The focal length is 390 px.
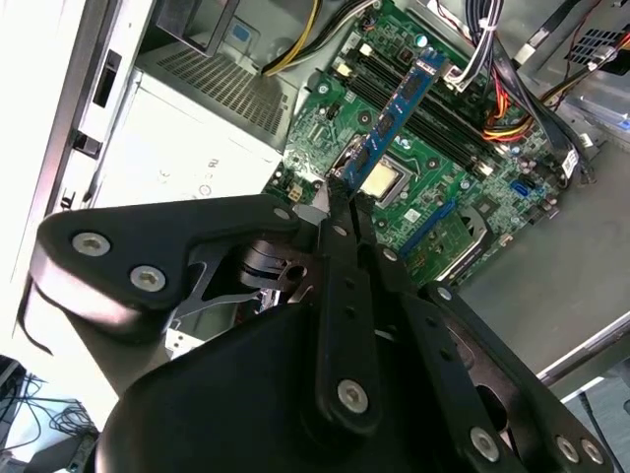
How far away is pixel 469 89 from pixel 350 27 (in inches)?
4.05

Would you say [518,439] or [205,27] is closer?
[518,439]

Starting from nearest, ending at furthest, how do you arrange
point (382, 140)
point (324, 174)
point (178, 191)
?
point (382, 140)
point (178, 191)
point (324, 174)

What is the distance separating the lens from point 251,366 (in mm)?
69

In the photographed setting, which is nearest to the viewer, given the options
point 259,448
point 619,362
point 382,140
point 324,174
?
point 259,448

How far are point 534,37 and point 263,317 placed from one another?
0.898 feet

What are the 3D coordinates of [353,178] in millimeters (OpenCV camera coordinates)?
(17, -23, 164)

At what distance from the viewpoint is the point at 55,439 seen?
2.042 meters

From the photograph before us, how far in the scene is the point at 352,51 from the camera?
0.938ft

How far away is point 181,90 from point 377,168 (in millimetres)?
199

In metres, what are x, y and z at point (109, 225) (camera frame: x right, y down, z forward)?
(-0.041, -0.002, 0.079)

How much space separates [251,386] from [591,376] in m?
0.287

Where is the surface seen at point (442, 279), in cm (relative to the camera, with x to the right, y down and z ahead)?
(10.9, 3.8, 33.1)

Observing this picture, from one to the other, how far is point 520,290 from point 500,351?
0.952ft

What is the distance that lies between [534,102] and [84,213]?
27.6cm

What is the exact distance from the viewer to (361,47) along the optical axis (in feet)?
0.925

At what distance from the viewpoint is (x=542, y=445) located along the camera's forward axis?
7.8 centimetres

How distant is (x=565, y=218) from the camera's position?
1.138 feet

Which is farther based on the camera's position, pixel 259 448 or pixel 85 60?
pixel 85 60

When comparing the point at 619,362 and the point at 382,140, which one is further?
the point at 619,362

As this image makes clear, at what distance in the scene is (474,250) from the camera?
315mm

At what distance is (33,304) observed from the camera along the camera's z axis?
7.1 centimetres

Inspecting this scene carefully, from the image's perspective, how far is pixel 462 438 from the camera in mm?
64
